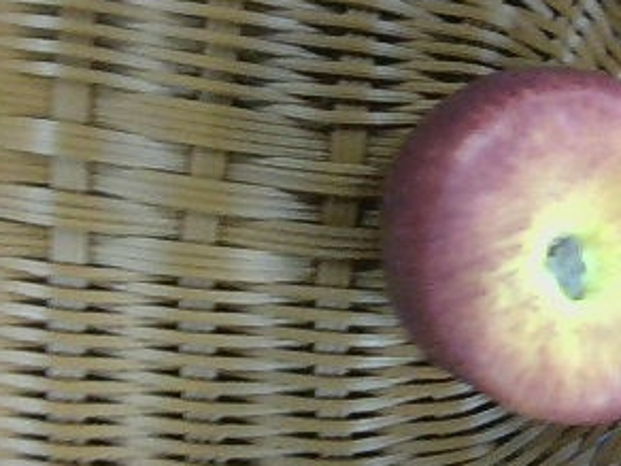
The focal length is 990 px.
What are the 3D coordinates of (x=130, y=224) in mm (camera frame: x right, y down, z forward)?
(-45, -2, 251)

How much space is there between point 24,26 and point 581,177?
0.138m

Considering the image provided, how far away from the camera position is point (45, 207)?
248mm

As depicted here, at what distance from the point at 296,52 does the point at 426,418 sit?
0.103m

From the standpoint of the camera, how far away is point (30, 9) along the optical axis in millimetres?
244

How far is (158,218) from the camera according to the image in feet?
0.827

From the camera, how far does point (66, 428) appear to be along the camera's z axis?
0.256 meters

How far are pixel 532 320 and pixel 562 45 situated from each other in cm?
9.3

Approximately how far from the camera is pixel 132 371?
25.7 centimetres

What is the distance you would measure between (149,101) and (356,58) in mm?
52

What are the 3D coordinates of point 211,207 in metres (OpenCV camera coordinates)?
(-0.025, -0.006, 0.251)

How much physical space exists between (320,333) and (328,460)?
3.5 cm

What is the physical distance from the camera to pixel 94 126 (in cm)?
24.7

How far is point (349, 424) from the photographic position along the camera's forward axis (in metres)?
0.262

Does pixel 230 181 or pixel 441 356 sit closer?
pixel 441 356

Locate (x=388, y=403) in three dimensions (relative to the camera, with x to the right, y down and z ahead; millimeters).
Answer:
(21, 45, 262)

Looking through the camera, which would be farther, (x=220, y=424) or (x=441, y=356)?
(x=220, y=424)

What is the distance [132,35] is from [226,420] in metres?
0.101

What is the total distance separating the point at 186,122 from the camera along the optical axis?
24.8 cm

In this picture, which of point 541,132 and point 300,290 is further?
point 300,290

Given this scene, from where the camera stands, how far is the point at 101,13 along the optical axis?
0.800 feet
